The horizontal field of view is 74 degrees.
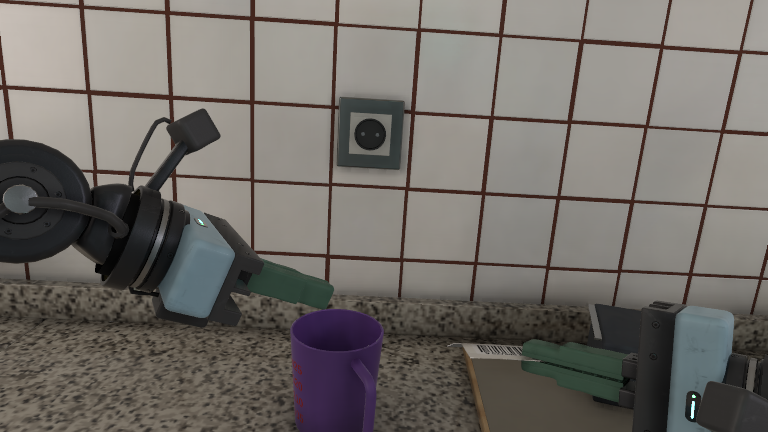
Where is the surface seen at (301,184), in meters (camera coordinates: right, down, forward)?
(-0.113, -0.043, 0.692)

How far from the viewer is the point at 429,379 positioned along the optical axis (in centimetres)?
62.3

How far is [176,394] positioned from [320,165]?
327 millimetres

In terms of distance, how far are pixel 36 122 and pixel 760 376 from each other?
0.799 meters

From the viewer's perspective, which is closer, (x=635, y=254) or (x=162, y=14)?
(x=162, y=14)

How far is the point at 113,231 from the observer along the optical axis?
0.995 ft

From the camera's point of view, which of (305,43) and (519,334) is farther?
(519,334)

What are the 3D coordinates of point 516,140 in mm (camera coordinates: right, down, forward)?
(179, -102, 683)

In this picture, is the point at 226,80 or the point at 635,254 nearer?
the point at 226,80

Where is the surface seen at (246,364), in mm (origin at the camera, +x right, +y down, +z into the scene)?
(-171, 185, 630)

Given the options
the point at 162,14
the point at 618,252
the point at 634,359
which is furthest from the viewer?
the point at 618,252

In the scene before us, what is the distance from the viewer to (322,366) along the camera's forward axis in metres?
0.472

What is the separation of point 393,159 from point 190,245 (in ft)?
1.328

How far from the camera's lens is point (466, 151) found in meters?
0.685

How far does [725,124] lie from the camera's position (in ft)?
2.248

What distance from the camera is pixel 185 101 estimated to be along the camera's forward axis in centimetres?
66.1

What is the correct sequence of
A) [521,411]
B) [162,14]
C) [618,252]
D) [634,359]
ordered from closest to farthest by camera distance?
[634,359] → [521,411] → [162,14] → [618,252]

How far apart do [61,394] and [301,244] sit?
324 millimetres

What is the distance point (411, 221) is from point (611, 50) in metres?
0.343

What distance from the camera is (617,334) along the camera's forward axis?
1.910 ft

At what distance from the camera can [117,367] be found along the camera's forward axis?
0.607 m

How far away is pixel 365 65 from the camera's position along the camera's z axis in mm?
655

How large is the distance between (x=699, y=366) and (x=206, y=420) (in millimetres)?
449
